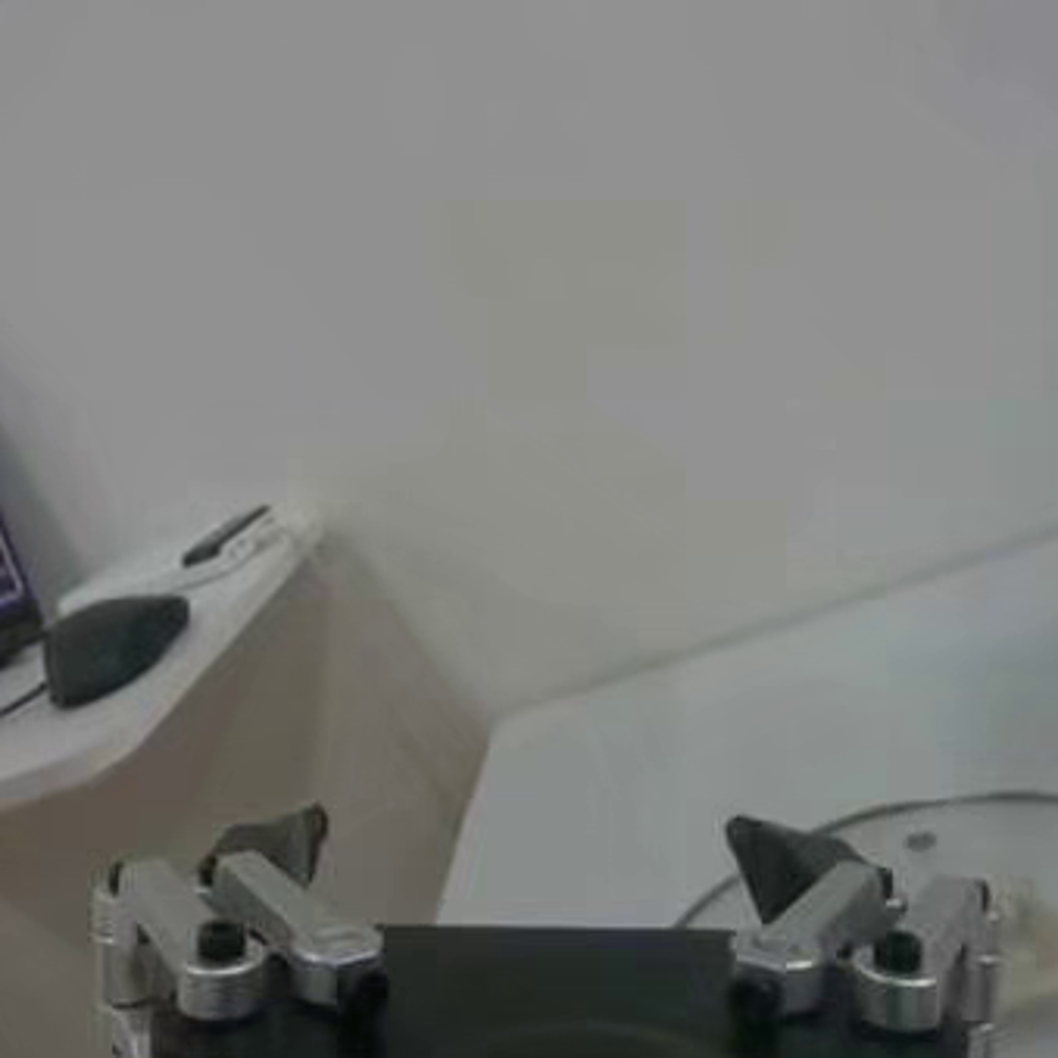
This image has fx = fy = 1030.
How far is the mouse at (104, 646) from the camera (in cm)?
58.3
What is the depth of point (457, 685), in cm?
82.1
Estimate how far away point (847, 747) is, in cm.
58.6
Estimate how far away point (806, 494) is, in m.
0.718
